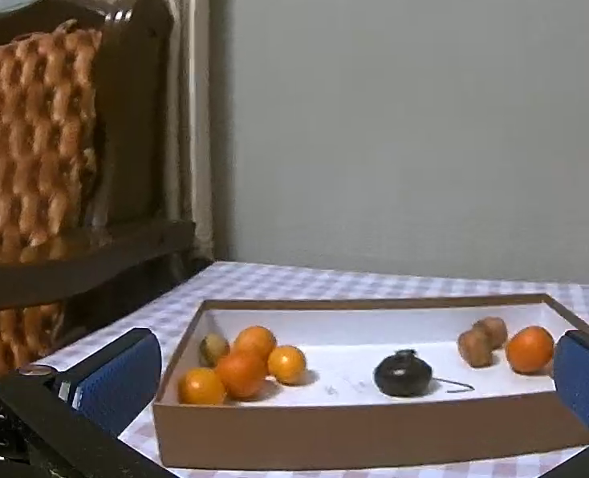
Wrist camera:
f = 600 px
- What's the depth to the fruit tray located at <360, 435>?
- It's roughly 35.0 cm from the lens.
- Now determine: the surface at <30, 313> or the surface at <252, 51>, which is farther from the camera?
- the surface at <252, 51>
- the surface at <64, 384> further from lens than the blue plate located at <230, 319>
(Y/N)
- I can't find the blue plate in this picture.
- please estimate depth for the surface at <263, 70>
- 87.0 cm.
